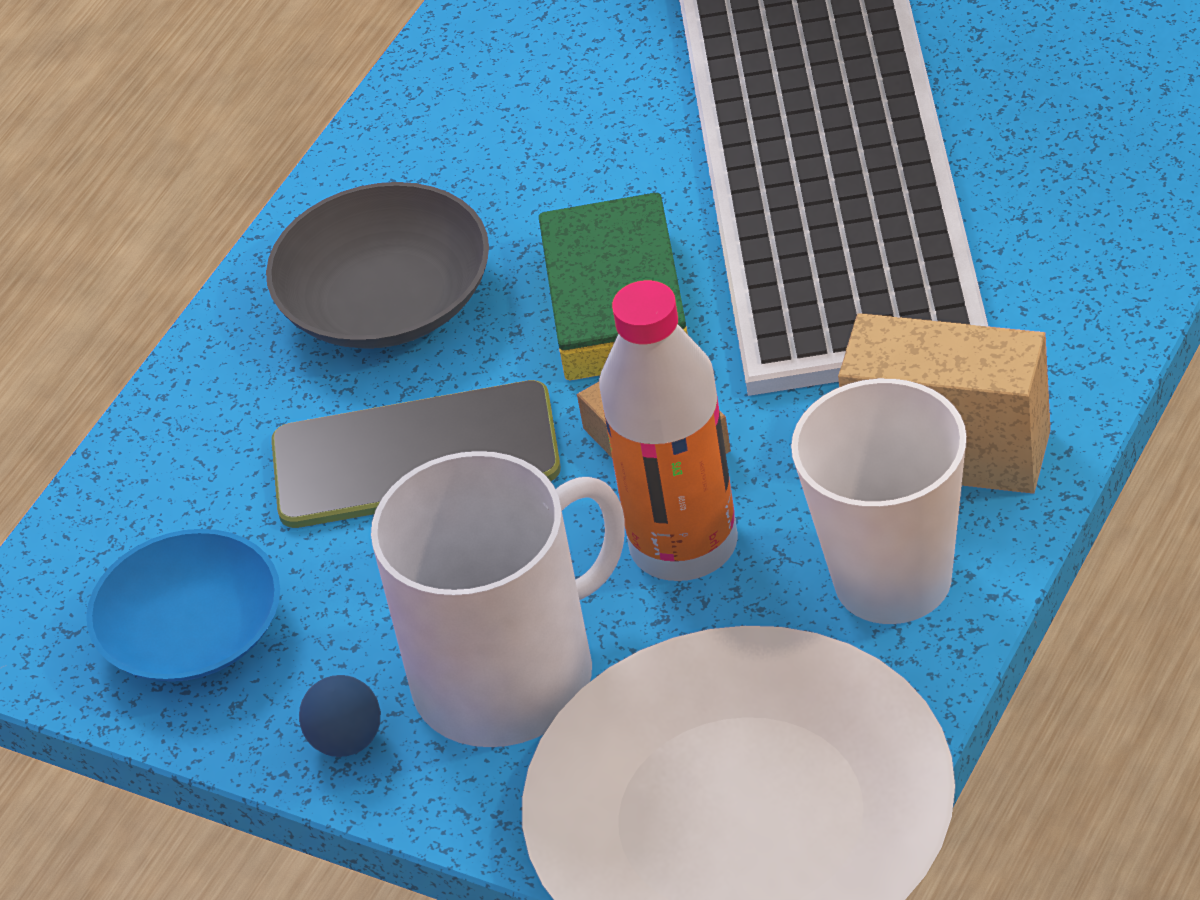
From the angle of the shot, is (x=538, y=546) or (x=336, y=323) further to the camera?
(x=336, y=323)

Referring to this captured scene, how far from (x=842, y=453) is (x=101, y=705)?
1.283ft

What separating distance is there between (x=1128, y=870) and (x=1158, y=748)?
0.115m

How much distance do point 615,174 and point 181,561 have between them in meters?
0.355

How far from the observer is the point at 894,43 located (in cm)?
204.8

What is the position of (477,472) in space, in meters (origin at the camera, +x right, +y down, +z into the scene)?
(-0.059, 0.011, 1.742)

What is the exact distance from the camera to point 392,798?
1.743 meters

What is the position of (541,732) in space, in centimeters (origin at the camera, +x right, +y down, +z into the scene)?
(-2.8, 13.7, 175.6)

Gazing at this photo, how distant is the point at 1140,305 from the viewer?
1.905m

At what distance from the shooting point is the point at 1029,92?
2.030 metres

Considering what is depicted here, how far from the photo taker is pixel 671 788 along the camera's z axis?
1720 millimetres

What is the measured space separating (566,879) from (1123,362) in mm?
429

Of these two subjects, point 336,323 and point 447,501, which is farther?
point 336,323

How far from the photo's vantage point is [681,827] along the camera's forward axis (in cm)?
170.3

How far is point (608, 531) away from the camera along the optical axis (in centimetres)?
176.8

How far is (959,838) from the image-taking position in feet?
8.778
